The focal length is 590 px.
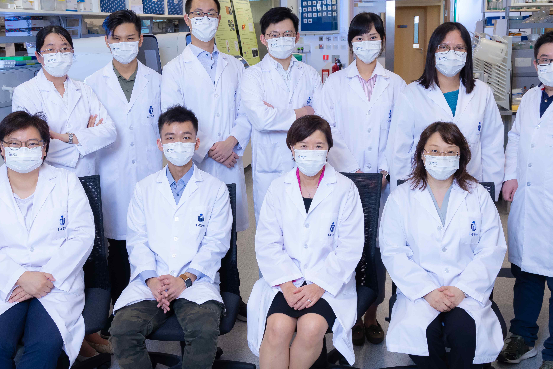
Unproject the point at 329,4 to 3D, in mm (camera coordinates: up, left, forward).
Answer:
(2818, -832, 9313)

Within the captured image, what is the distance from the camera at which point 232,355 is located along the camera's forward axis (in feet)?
8.13

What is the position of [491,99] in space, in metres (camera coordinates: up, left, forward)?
(0.33, -0.84, 2.32)

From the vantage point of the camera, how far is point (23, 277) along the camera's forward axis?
6.24ft

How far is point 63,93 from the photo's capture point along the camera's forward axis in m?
2.47

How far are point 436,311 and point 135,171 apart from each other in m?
1.43

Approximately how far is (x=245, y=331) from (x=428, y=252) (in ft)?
3.47

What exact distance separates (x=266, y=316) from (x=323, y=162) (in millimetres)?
566

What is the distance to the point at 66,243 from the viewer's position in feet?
6.59

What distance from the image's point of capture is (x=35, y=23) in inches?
198

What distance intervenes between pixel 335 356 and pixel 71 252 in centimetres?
108

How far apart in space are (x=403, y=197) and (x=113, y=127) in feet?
4.06

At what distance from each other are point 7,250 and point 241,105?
114 centimetres

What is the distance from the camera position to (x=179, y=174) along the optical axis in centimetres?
220

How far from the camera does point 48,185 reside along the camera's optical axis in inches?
79.9

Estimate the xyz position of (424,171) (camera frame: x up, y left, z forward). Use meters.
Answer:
(0.05, -0.51, 2.04)

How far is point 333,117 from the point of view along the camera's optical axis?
101 inches

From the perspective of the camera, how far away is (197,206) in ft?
7.01

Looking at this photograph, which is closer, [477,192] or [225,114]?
[477,192]

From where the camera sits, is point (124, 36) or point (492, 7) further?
point (492, 7)

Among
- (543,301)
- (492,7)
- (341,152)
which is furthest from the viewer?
(492,7)

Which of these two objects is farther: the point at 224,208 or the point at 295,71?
the point at 295,71

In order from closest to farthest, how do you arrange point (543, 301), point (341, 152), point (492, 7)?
point (341, 152) < point (543, 301) < point (492, 7)
